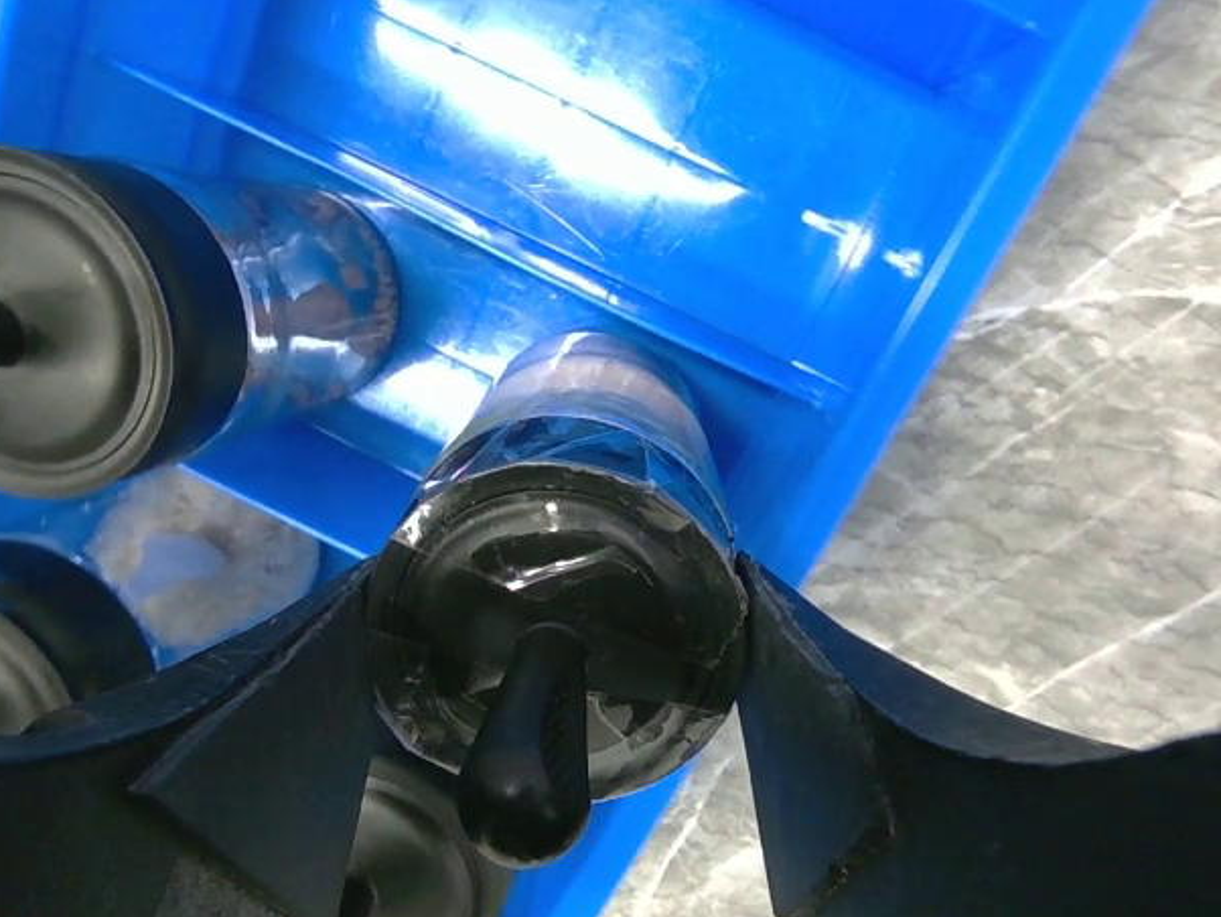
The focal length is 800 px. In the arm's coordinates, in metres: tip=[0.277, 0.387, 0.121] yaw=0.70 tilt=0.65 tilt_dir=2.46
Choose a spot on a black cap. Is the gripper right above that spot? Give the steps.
Black cap: at (122, 370)
Going straight down, the gripper lands at: (558, 577)
Error right in the picture: about -0.073 m
Error up in the picture: about 0.039 m
Picture right, in the arm's axes = (cos(yaw), sin(yaw)) = (cos(0.70), sin(0.70)) = (0.765, 0.644)
Picture up, in the arm's axes = (-sin(yaw), cos(yaw)) = (-0.644, 0.765)
Move = error right * picture right + error up * picture up = -0.073 * (0.765, 0.644) + 0.039 * (-0.644, 0.765) = (-0.081, -0.017) m
New position = tip + move = (0.277, 0.387) + (-0.081, -0.017) = (0.196, 0.370) m
Length of the move = sqrt((-0.081)^2 + (-0.017)^2) = 0.083 m
Lined up (within 0.02 m)? 0.083 >= 0.02, so no
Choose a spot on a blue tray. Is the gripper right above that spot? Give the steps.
Blue tray: at (767, 187)
Going straight down, the gripper lands at: (558, 577)
Error right in the picture: about 0.040 m
Error up in the picture: about 0.079 m
Picture right, in the arm's axes = (cos(yaw), sin(yaw)) = (cos(0.70), sin(0.70)) = (0.765, 0.644)
Picture up, in the arm's axes = (-sin(yaw), cos(yaw)) = (-0.644, 0.765)
Move = error right * picture right + error up * picture up = 0.040 * (0.765, 0.644) + 0.079 * (-0.644, 0.765) = (-0.020, 0.086) m
New position = tip + move = (0.277, 0.387) + (-0.020, 0.086) = (0.257, 0.473) m
Length of the move = sqrt((-0.020)^2 + 0.086^2) = 0.088 m
Lined up (within 0.02 m)? 0.088 >= 0.02, so no
